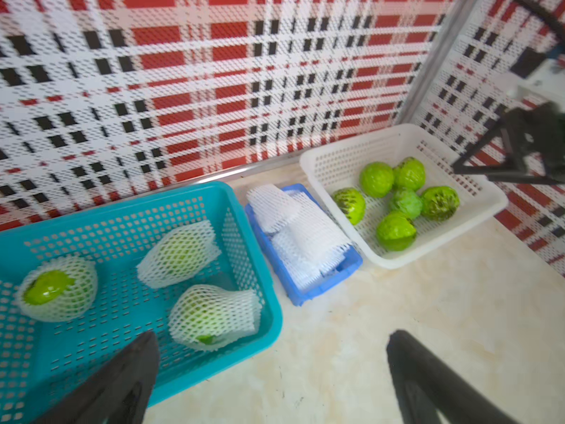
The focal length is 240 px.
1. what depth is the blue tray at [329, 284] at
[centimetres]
37.7 cm
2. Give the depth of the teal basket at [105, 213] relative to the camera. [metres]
0.347 m
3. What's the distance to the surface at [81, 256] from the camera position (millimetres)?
367 mm
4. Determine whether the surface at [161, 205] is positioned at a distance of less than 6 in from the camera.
no
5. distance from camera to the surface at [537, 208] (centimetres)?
57.2 cm
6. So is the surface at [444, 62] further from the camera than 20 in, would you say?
yes
